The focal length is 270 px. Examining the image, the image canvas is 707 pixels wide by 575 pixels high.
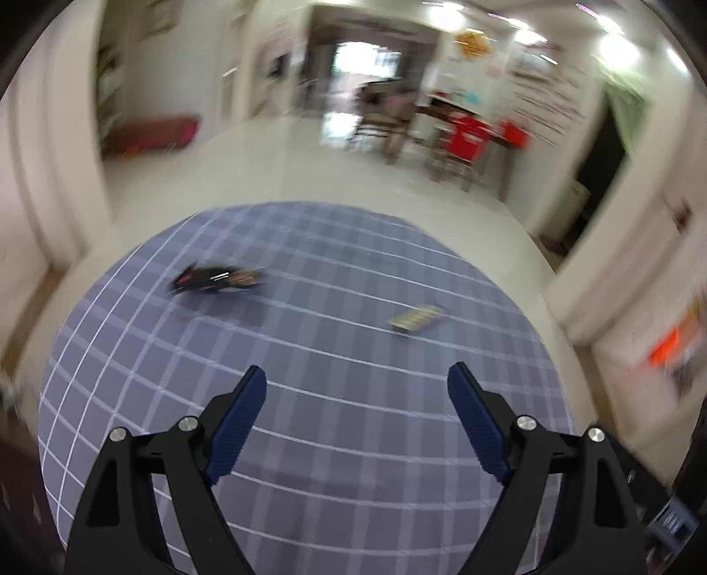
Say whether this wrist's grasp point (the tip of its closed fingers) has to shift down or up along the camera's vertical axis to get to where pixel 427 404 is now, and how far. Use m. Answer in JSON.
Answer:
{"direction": "down", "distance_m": 0.056}

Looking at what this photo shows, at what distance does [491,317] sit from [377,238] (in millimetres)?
174

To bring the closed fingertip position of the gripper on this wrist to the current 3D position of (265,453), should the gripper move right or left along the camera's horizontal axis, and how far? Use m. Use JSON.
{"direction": "left", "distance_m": 0.061}

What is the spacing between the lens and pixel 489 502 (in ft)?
0.493

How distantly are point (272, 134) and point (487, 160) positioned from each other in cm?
272.9

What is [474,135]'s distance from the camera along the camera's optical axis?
6.769 feet

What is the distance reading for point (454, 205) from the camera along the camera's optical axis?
2.228 metres

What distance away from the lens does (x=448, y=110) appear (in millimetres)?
3024

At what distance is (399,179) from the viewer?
232.7 cm

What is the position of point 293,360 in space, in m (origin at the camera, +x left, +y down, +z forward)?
(0.050, 0.052, 0.211)

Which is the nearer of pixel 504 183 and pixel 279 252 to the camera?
pixel 279 252

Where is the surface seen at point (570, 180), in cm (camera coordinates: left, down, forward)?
(-205.4, -109.2, 181.0)

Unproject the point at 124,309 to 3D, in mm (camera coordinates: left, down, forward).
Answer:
(225, 14, 193)

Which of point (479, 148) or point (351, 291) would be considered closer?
point (351, 291)

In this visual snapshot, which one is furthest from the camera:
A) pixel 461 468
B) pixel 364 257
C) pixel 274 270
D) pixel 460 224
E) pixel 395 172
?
pixel 395 172

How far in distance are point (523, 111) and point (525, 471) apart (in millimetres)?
3608

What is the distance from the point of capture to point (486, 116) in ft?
9.635

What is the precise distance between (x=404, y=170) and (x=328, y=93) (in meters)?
2.743

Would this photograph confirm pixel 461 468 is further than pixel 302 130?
No

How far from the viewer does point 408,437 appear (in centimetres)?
18.5

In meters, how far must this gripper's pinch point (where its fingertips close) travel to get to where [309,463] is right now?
0.090

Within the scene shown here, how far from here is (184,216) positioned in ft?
4.457

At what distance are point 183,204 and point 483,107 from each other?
13.311 ft

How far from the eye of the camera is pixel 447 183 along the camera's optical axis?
8.510 feet

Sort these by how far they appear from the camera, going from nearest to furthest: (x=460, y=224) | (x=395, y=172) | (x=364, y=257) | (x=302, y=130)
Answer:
(x=364, y=257), (x=460, y=224), (x=395, y=172), (x=302, y=130)

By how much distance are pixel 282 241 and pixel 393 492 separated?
27.6 cm

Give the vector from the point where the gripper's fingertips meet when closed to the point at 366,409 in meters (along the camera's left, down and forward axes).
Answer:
(-0.008, 0.053, 0.064)
